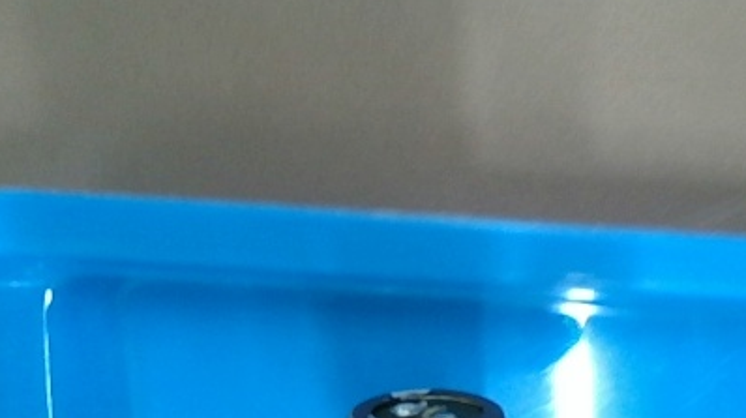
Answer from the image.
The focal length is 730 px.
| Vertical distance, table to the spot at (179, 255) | 1.3 inches. |
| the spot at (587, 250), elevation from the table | 1.3 inches. |
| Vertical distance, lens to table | 7.5 inches. |
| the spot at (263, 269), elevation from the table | 1.3 inches. |
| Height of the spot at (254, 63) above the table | 0.0 inches. |
